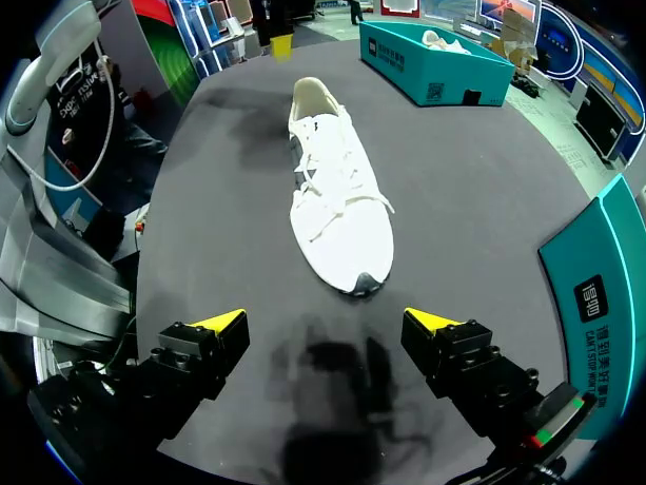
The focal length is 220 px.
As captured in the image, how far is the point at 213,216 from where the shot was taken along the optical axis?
315 mm

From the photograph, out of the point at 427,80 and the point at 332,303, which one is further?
the point at 427,80

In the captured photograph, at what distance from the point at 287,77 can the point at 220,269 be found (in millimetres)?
577

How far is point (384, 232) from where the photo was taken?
20.8 cm

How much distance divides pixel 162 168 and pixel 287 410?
54.1cm

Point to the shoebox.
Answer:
(600, 276)

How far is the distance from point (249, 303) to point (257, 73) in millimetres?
745

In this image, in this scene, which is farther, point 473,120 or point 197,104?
point 197,104

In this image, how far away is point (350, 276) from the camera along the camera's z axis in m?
0.196

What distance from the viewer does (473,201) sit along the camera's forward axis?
26.9 cm

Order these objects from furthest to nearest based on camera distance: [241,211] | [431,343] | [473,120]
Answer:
[473,120] → [241,211] → [431,343]

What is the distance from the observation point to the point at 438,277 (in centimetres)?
23.3

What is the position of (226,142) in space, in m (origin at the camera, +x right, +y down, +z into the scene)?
(-0.203, -0.205, 0.401)

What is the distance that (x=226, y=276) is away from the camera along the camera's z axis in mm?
268

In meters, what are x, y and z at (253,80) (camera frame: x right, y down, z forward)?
(-0.225, -0.514, 0.552)

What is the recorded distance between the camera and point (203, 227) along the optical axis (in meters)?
0.309

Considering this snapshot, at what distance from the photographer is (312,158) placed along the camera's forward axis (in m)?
0.230

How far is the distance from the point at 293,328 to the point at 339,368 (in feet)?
0.219

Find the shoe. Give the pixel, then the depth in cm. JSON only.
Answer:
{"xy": [335, 201], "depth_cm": 21.2}
